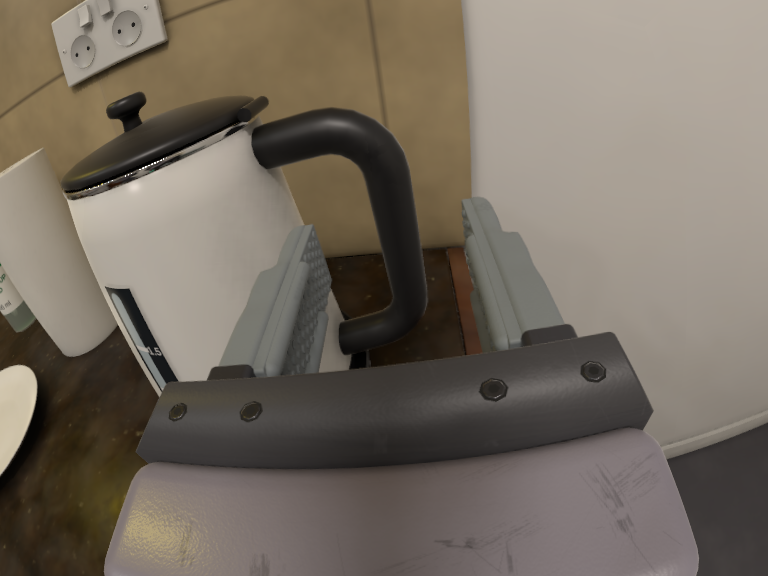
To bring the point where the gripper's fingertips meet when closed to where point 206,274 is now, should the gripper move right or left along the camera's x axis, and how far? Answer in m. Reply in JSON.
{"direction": "left", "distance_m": 0.085}

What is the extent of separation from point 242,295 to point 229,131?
79 millimetres

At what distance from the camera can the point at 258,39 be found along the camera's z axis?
0.291 m

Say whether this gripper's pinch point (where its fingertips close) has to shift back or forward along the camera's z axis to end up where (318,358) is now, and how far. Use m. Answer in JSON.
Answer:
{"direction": "back", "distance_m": 0.030}

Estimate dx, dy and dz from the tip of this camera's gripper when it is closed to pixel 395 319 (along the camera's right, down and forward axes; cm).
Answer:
(0.4, 3.8, 9.1)

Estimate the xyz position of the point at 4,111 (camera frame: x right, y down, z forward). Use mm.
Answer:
(-505, -235, 295)

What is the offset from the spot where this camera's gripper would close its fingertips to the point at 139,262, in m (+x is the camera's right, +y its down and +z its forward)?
(-0.114, 0.007, -0.001)

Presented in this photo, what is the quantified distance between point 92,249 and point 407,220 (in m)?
0.162

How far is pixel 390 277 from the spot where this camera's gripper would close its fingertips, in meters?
0.074

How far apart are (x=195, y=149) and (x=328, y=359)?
0.151m

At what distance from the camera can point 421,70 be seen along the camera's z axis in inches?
12.27

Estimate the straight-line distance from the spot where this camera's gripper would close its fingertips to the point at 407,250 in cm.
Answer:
5.7

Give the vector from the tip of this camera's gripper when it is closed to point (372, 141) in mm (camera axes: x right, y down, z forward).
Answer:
(-9, -49, 18)

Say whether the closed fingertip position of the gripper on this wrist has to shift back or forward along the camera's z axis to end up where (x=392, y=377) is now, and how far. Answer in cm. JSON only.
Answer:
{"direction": "back", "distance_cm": 8.6}

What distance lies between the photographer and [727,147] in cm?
32.8

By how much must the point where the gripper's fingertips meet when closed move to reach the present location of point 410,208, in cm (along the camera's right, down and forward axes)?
(1.0, -2.2, 4.3)

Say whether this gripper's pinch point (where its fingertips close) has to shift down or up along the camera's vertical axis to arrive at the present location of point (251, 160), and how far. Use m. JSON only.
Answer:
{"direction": "up", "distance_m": 0.043}

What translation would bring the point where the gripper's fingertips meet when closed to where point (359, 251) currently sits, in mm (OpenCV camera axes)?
(-31, -23, 288)

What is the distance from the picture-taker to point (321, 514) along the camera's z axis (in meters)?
0.047

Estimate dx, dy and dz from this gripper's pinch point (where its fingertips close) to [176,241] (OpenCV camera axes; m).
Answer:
(-0.095, -0.002, 0.000)
